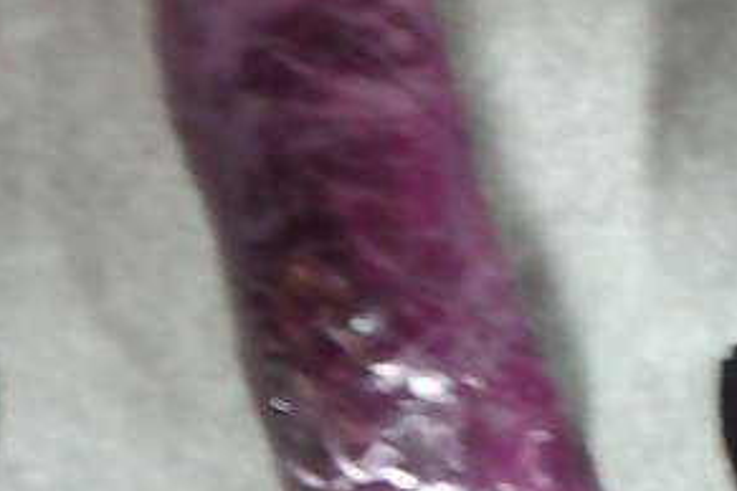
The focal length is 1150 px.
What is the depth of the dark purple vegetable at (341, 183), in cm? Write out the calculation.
Real size ≈ 3.0 cm
Endpoints: (217, 225), (464, 143)
Size in the image = √((464 - 217)² + (225 - 143)²) = 260 px
Distance from the camera = focal length · real size / size in the image = 1150 · 3.0 / 260 = 13.3 cm
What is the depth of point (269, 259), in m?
0.13
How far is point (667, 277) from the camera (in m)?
0.17
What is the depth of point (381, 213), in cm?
12.4
